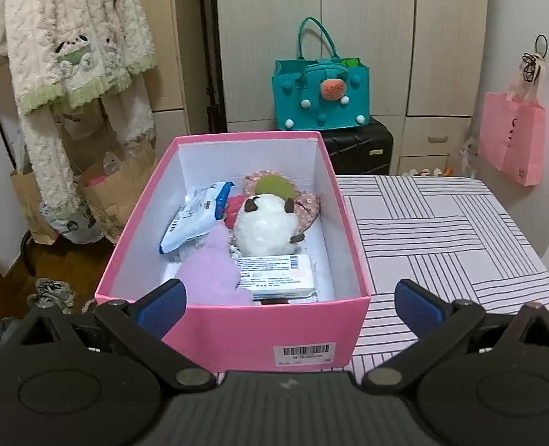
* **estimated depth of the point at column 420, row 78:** 41 inches
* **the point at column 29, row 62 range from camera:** 21 inches
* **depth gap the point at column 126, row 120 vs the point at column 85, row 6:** 17 inches
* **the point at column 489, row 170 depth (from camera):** 42 inches
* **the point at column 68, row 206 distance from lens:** 32 inches
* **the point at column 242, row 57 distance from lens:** 38 inches
